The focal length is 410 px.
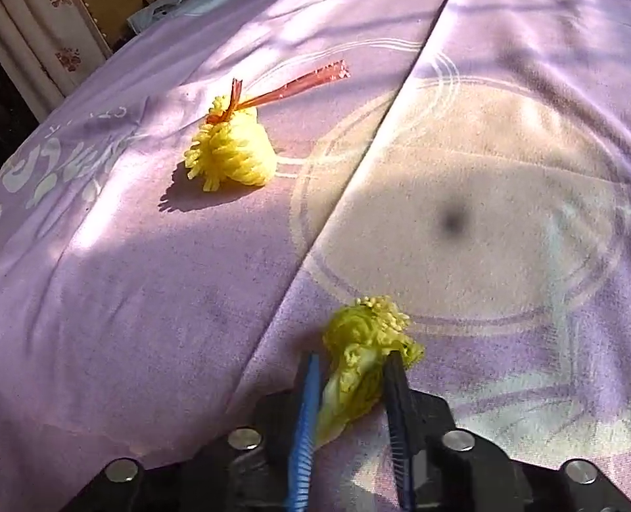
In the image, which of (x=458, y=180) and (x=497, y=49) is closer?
(x=458, y=180)

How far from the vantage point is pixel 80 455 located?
0.14 meters

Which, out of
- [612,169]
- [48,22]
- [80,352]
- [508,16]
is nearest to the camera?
[612,169]

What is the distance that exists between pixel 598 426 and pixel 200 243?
0.608 ft

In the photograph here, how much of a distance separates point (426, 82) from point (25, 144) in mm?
506

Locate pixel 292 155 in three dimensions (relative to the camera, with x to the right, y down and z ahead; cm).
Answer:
(-1.3, -5.5, 21.5)

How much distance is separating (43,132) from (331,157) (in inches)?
17.24

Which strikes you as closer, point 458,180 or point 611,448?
point 611,448

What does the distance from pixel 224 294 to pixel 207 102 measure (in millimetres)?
182

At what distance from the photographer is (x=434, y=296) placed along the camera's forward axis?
0.459 ft

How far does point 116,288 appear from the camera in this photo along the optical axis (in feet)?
0.65

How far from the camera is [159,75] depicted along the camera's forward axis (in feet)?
1.24

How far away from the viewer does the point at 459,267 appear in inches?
5.64

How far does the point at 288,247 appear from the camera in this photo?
17.6cm

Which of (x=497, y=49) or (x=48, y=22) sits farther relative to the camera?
(x=48, y=22)

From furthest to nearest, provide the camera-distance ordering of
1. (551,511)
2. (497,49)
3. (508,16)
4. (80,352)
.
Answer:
(508,16), (497,49), (80,352), (551,511)

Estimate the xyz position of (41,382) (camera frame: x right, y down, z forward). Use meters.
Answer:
(-0.153, 0.068, 0.178)

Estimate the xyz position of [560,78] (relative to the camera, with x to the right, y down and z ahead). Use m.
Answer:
(0.141, -0.106, 0.189)

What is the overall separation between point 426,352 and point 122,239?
18.3 cm

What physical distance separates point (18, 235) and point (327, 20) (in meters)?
0.33

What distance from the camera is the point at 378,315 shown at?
0.404 feet

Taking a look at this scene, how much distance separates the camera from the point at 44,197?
309mm

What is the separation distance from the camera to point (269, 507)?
0.215ft
